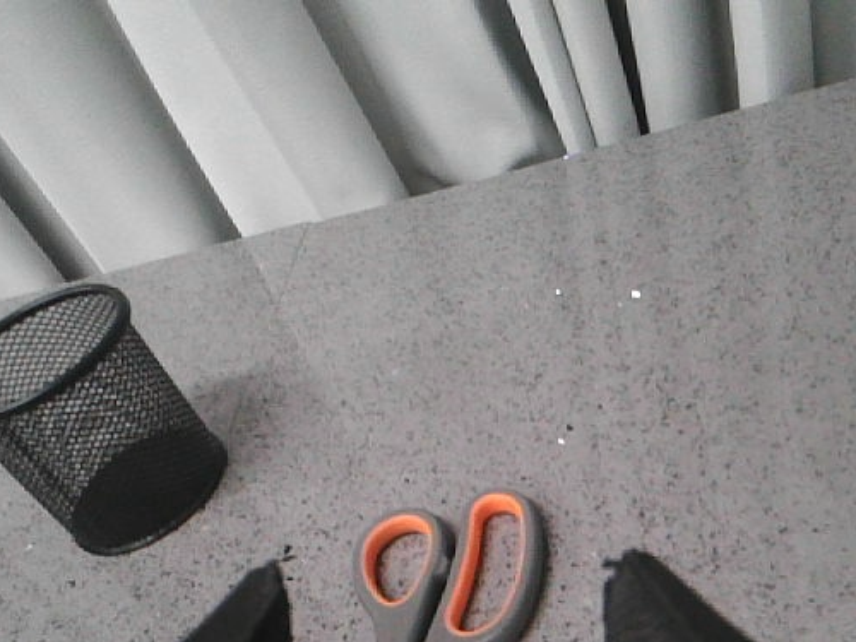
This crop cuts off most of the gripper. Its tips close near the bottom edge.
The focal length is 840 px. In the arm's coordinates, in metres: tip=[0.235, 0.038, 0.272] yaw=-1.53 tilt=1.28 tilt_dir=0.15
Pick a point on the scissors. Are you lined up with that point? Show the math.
Scissors: at (437, 632)
Going straight down, the gripper lands: below the picture
Error right in the picture ≈ -0.058 m
Error up in the picture ≈ 0.106 m
Picture right, in the arm's axes = (cos(yaw), sin(yaw)) = (cos(-1.53), sin(-1.53)) = (0.041, -0.999)
Picture up, in the arm's axes = (-sin(yaw), cos(yaw)) = (0.999, 0.041)
Move = error right × picture right + error up × picture up = -0.058 × (0.041, -0.999) + 0.106 × (0.999, 0.041) = (0.104, 0.062) m
New position = tip + move = (0.235, 0.038) + (0.104, 0.062) = (0.339, 0.100) m
Distance to move = √(0.104² + 0.062²) = 0.121 m
Lined up (within 0.02 m)? 0.121 ≥ 0.02, so no
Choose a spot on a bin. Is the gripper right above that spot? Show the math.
Bin: at (81, 420)
Going straight down, the gripper lands: below the picture
Error right in the picture ≈ -0.186 m
Error up in the picture ≈ 0.197 m
Picture right, in the arm's axes = (cos(yaw), sin(yaw)) = (cos(-1.53), sin(-1.53)) = (0.041, -0.999)
Picture up, in the arm's axes = (-sin(yaw), cos(yaw)) = (0.999, 0.041)
Move = error right × picture right + error up × picture up = -0.186 × (0.041, -0.999) + 0.197 × (0.999, 0.041) = (0.189, 0.194) m
New position = tip + move = (0.235, 0.038) + (0.189, 0.194) = (0.424, 0.232) m
Distance to move = √(0.189² + 0.194²) = 0.271 m
Lined up (within 0.02 m)? 0.271 ≥ 0.02, so no
